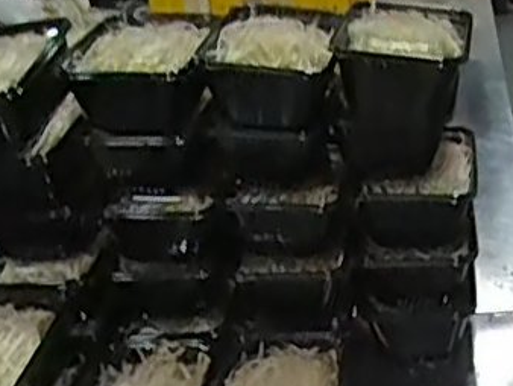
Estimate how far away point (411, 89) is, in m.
0.80
